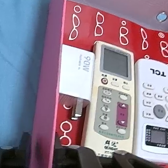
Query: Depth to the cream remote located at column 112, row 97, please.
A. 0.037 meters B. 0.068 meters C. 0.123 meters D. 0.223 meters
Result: D
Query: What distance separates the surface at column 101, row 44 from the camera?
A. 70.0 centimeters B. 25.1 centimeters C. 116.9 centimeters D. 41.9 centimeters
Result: B
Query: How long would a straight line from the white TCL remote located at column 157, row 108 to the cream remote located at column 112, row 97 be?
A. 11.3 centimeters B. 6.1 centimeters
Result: B
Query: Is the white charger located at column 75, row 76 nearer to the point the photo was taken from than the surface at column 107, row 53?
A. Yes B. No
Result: A
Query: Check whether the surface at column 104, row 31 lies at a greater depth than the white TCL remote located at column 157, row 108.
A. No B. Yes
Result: B
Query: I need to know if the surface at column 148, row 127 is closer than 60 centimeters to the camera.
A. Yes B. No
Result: A
